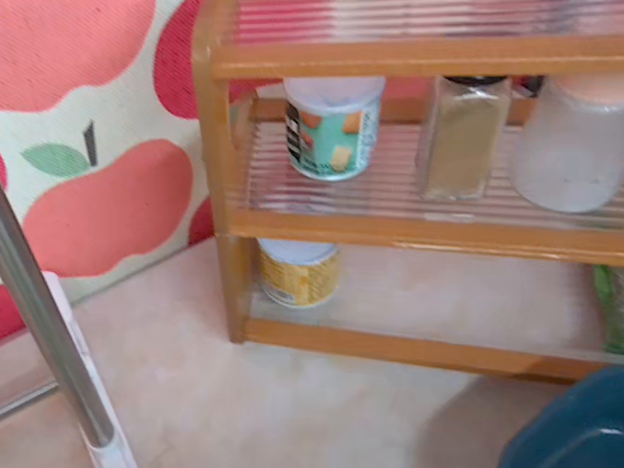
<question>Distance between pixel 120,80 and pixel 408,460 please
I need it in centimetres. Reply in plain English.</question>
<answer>Taking depth into account, pixel 120,80 and pixel 408,460 are 37.4 centimeters apart.</answer>
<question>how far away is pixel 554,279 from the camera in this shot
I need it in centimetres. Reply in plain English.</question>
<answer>The distance from the camera to pixel 554,279 is 63.9 centimeters.</answer>
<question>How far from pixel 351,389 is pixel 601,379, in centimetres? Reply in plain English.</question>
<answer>The estimated distance from pixel 351,389 to pixel 601,379 is 16.9 centimeters.</answer>
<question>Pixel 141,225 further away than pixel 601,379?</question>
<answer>yes</answer>
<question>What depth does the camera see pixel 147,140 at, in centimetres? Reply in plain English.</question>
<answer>The picture puts pixel 147,140 at a depth of 57.3 centimeters.</answer>
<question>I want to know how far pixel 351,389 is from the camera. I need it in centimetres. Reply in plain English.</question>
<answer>Pixel 351,389 is at a depth of 56.3 centimeters.</answer>
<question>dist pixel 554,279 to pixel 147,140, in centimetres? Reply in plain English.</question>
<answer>The actual distance between pixel 554,279 and pixel 147,140 is close to 37.9 centimeters.</answer>
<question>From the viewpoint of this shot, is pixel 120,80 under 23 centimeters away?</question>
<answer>no</answer>
